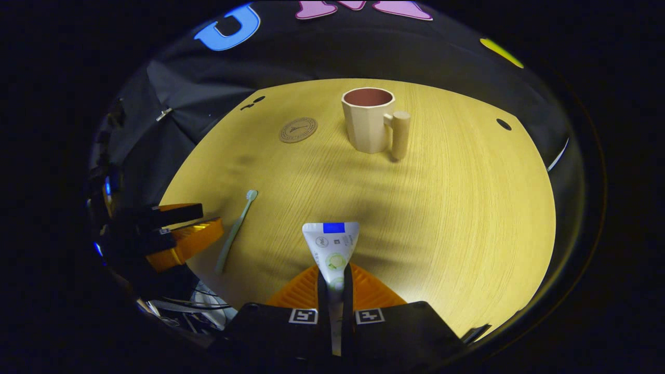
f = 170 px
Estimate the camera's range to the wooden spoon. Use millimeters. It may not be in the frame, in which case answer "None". None
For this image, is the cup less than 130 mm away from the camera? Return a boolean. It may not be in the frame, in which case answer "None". false
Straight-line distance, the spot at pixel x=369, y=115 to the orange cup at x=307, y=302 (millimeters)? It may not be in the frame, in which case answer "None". None
